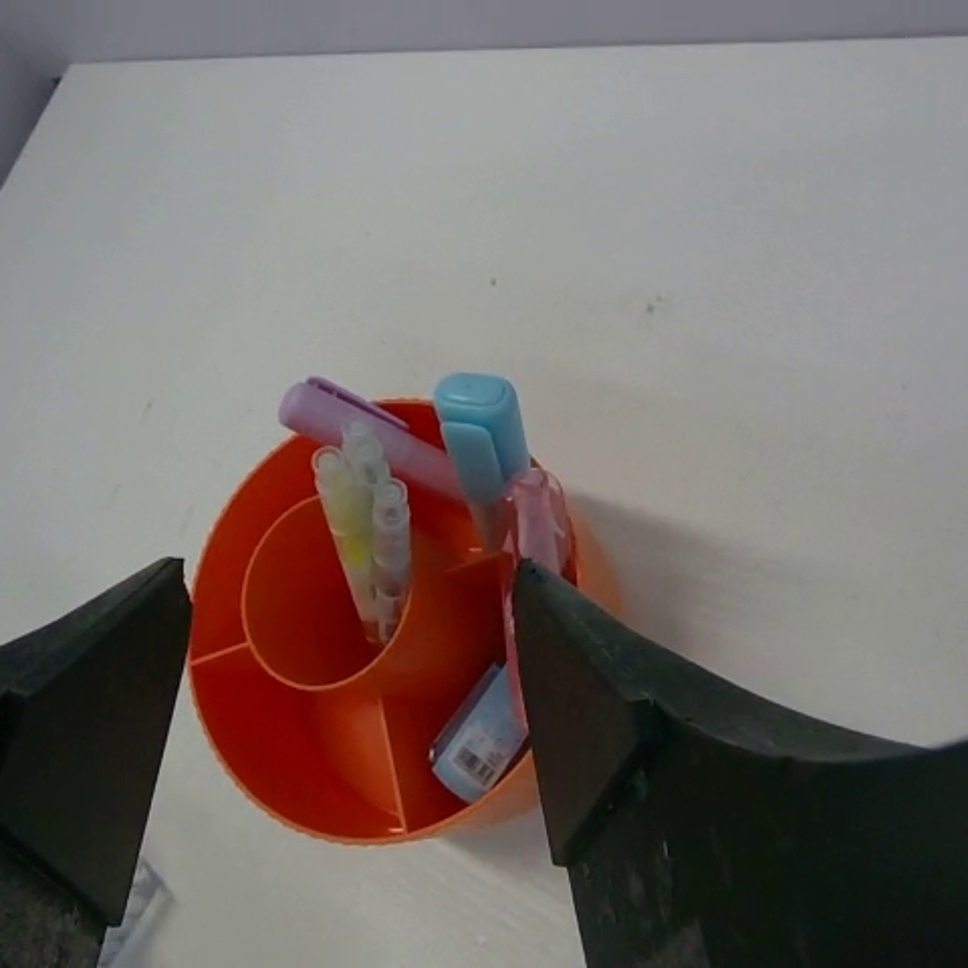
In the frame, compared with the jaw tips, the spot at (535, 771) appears lower.
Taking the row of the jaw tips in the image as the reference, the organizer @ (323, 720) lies below it.
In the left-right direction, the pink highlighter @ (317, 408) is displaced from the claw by 16 mm left.
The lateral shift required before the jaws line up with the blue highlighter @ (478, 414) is 32 mm right.
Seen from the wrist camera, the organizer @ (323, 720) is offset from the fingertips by 17 mm left.
